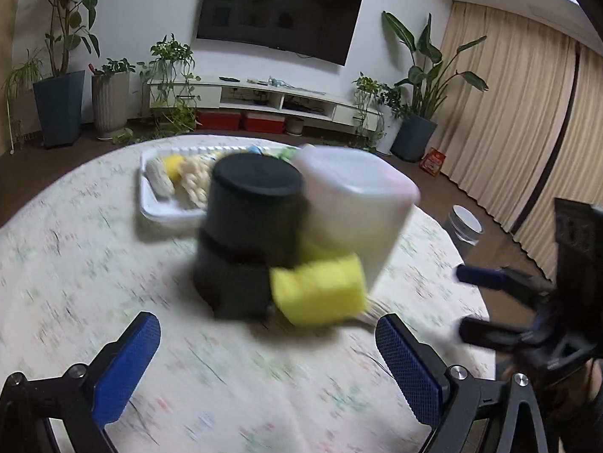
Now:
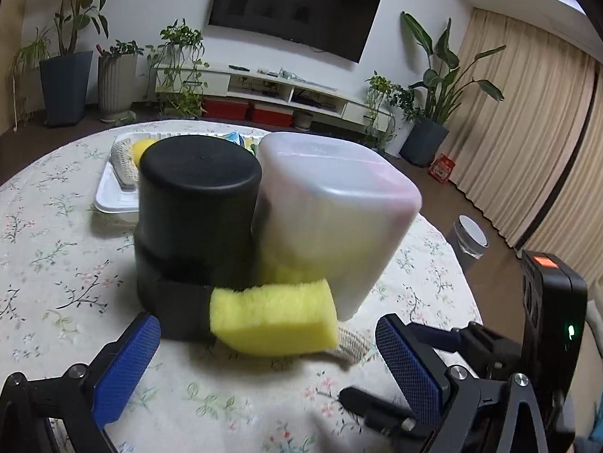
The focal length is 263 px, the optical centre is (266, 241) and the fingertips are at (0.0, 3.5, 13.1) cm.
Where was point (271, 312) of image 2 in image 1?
[321, 282]
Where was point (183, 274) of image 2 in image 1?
[248, 261]
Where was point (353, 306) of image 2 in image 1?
[372, 281]
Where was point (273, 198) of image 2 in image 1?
[311, 197]
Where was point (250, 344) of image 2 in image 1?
[304, 313]
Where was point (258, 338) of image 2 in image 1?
[309, 307]
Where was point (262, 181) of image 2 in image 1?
[302, 185]
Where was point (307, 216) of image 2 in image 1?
[338, 210]
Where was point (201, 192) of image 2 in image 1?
[263, 195]
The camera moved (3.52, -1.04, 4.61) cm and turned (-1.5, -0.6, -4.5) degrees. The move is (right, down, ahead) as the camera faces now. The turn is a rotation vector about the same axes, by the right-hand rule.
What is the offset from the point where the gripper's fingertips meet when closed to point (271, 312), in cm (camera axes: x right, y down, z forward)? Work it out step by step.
Same point in image 1: (321, 282)
Lens distortion: small
Without the rotation = (321, 282) rotated by (1.5, 0.6, 4.5) degrees = (321, 279)
Shift in x = 321 - 271 = 50 px
Pixels from centre = 321 - 266 = 55 px
Depth = (focal length * move right - pixels from centre * move ahead) / shift = (263 * 3.52 - 55 * 4.61) / 50 = (925.76 - 253.55) / 50 = 672.21 / 50 = 13.4 cm
Right of the camera = (x - centre x) * depth / focal length = (271 - 266) * 13.4 / 263 = 0.3 cm
Down from the camera = (y - centre y) * depth / focal length = (312 - 241) * 13.4 / 263 = 3.6 cm
Offset = (right, down, depth) - fingertips = (0.3, 3.6, 13.4) - (0.0, 3.5, 13.1) = (0.3, 0.1, 0.3) cm
If I closed now, would that point be between the fingertips? yes
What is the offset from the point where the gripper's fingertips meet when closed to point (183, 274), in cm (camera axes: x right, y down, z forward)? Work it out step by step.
Same point in image 1: (248, 261)
Lens distortion: small
Without the rotation = (248, 261) rotated by (1.5, 0.6, 4.5) degrees = (250, 253)
Shift in x = 250 - 183 = 67 px
Pixels from centre = 250 - 266 = -16 px
Depth = (focal length * move right - pixels from centre * move ahead) / shift = (263 * 3.52 - (-16) * 4.61) / 67 = (925.76 - (-73.76)) / 67 = 999.52 / 67 = 14.9 cm
Right of the camera ~ -4.9 cm
Down from the camera ~ 2.0 cm
Offset = (right, down, depth) - fingertips = (-4.9, 2.0, 14.9) - (0.0, 3.5, 13.1) = (-4.9, -1.5, 1.8) cm
If I closed now, would that point be between the fingertips? no
